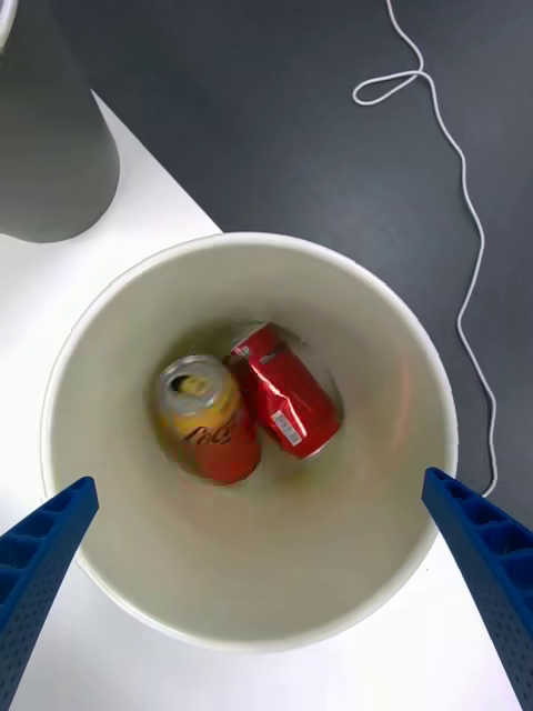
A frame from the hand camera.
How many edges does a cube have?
A cube has 12 edges.
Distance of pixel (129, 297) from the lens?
9.0 inches
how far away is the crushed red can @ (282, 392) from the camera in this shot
15.0 inches
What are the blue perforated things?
They are the gripper's fingers.
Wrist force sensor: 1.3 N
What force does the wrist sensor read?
The wrist sensor reads 1.3 N.
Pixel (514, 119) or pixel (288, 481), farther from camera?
Pixel (514, 119)
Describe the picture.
A gripper with blue fingers is held over a round, pale bin containing two drink cans, with a darker container and a white cord nearby.
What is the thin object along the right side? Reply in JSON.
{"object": "white cord"}
